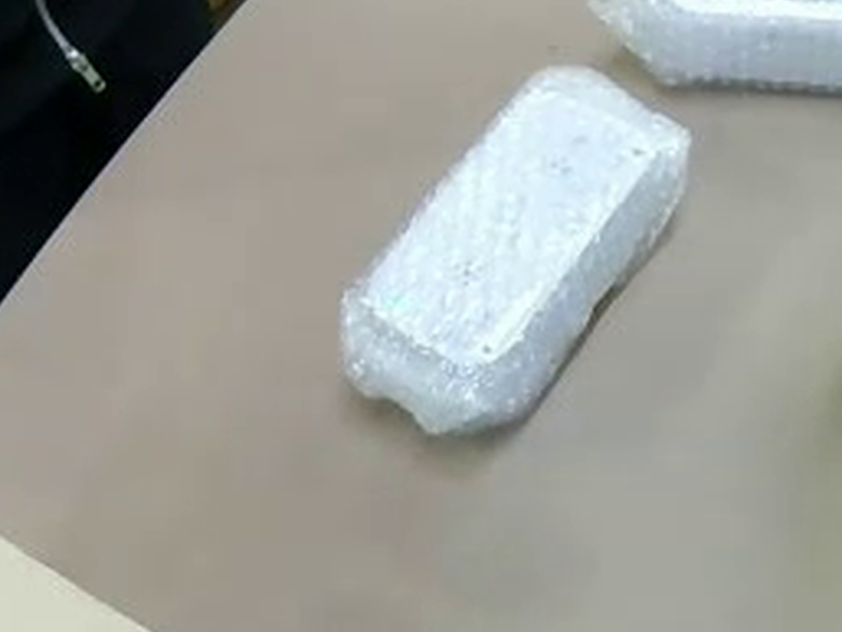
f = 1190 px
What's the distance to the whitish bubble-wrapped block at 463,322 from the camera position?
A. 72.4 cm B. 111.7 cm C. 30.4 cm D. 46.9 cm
D.
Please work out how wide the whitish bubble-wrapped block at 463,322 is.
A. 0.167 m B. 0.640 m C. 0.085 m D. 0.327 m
C.
